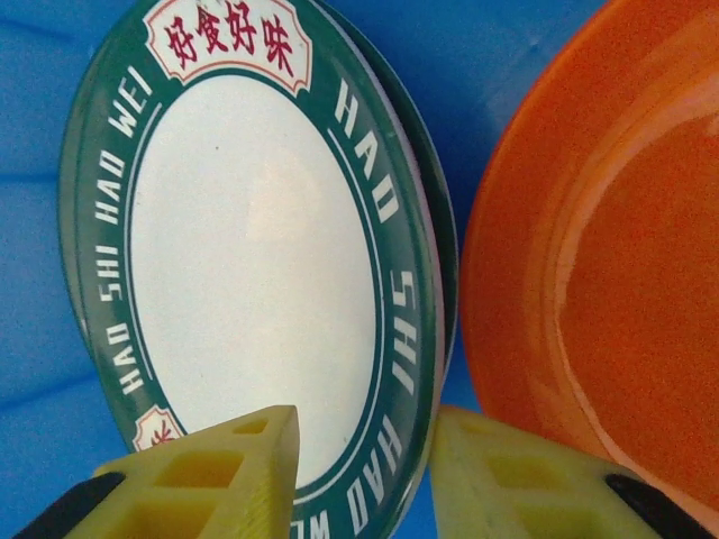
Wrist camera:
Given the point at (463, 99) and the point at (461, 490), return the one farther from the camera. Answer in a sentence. Depth comparison of the point at (463, 99) and the point at (461, 490): the farther is the point at (463, 99).
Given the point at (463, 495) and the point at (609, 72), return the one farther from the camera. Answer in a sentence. Depth comparison of the point at (463, 495) and the point at (609, 72): the farther is the point at (609, 72).
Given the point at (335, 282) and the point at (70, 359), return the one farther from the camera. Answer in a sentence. Depth comparison of the point at (335, 282) and the point at (70, 359): the farther is the point at (70, 359).
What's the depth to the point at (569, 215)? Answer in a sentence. The photo places the point at (569, 215) at a depth of 0.100 m.
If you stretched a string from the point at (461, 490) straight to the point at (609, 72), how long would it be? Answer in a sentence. The vector from the point at (461, 490) to the point at (609, 72) has a length of 0.083 m.
